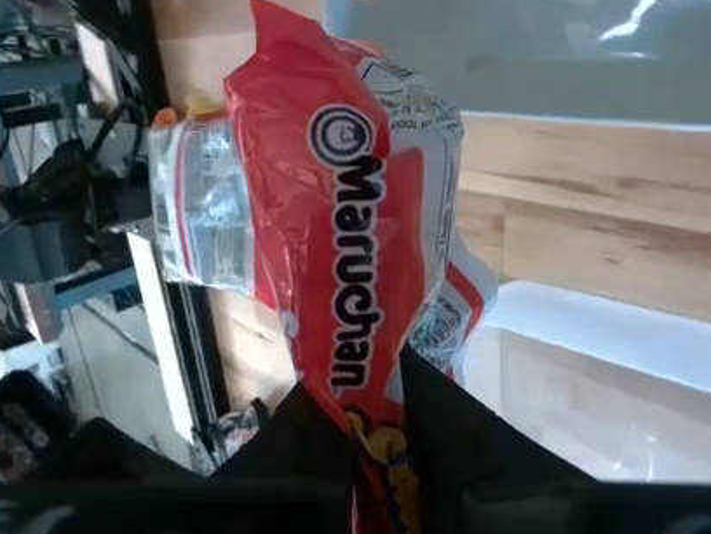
farther from camera (the point at x=560, y=128 vs the red packet seen at x=373, y=412)	point at x=560, y=128
the point at x=143, y=419 observed depth (mm)	4050
nearest pick (the point at x=138, y=409, the point at x=398, y=161)	point at x=398, y=161
range offset the point at x=182, y=206 behind the point at x=582, y=49 (mm)	146
estimated depth of the point at x=75, y=189 (mm)	466
